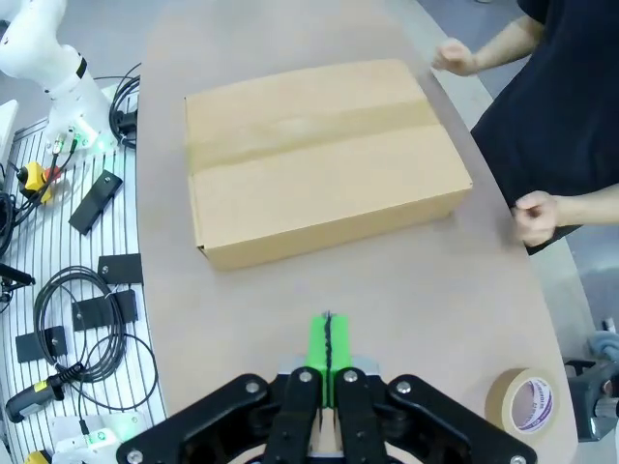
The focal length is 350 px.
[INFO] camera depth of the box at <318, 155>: 409mm
